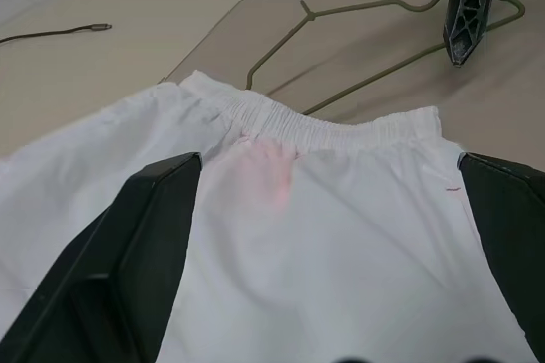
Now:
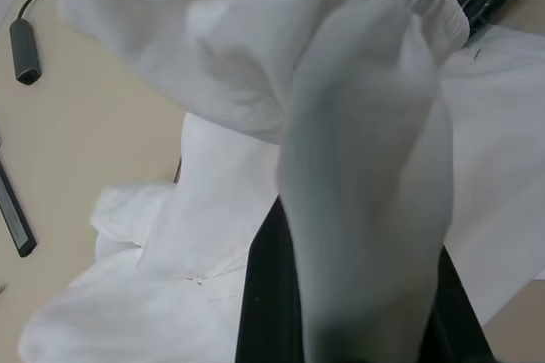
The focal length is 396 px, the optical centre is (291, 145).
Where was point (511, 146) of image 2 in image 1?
[312, 291]
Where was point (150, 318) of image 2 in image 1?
out of view
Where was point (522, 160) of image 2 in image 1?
[316, 308]
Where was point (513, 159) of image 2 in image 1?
[309, 305]
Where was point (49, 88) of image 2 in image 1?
out of view
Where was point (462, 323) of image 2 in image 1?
on the gripper
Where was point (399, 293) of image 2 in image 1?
on the gripper
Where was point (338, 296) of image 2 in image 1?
out of view
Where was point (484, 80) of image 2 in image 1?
[313, 221]
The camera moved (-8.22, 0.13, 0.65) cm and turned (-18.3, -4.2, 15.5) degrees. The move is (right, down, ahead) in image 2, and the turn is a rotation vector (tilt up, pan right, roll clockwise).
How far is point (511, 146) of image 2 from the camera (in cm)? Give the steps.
Match in image 1: (312, 291)
Lens distortion: small
Corrected for the turn = (312, 291) rotated by (18.3, 4.2, -15.5) degrees = (359, 146)
Shift in x = 359 - 511 = -152 px
Pixels from centre = 359 - 291 = 68 px
Depth = (focal length × move right - pixels from centre × move ahead) / shift = (396 × (-8.22) - 68 × 0.65) / (-152) = (-3255.12 - 44.2) / (-152) = -3299.32 / (-152) = 21.7 cm
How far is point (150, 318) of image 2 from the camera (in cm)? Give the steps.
Match in image 1: out of view, so can't triangulate
Estimated depth ≈ 21.9 cm
